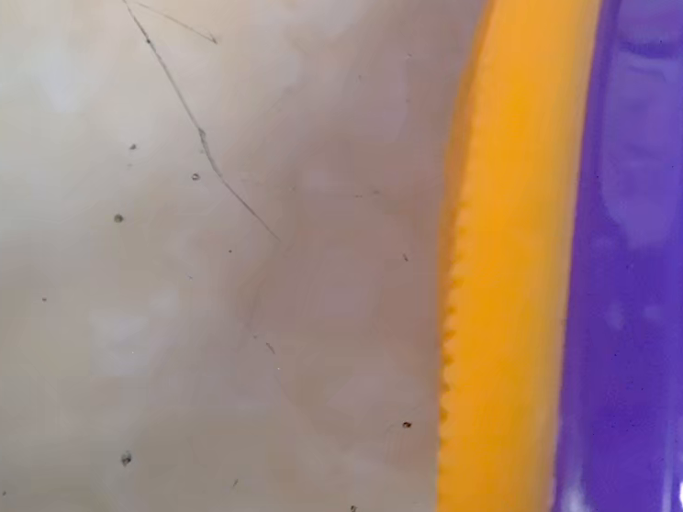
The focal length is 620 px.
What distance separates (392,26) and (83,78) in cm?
6.7

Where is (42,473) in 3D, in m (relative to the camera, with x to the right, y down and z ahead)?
(-0.059, 0.043, 0.144)

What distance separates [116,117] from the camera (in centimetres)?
15.4

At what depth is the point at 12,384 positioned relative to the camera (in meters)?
0.148

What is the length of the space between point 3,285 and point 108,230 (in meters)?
0.023

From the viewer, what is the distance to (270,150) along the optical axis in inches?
5.92

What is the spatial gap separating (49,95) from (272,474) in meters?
0.088

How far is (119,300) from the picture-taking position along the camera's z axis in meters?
0.148

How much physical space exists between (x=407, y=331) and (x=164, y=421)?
5.5cm

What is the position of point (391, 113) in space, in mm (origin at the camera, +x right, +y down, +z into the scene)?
(13, -30, 149)

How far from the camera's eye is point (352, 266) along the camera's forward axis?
0.475 ft

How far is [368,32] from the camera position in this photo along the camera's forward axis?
0.152 metres

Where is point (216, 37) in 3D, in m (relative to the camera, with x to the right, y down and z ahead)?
(-0.024, -0.044, 0.155)

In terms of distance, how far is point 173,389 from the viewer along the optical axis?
14.4 cm

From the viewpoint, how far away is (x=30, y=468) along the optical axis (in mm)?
144

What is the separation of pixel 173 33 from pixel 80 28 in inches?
0.74

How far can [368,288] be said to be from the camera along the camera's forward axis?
14.3 cm
